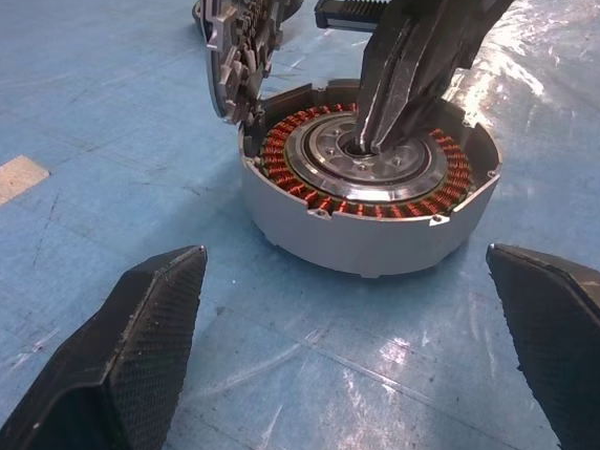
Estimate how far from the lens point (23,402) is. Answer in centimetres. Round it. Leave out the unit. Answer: 6
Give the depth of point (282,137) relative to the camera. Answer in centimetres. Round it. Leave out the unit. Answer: 16
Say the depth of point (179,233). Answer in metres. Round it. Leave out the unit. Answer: 0.15
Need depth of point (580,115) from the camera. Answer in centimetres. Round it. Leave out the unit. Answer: 23
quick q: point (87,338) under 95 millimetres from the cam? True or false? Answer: True
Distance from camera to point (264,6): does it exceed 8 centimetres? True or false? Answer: True
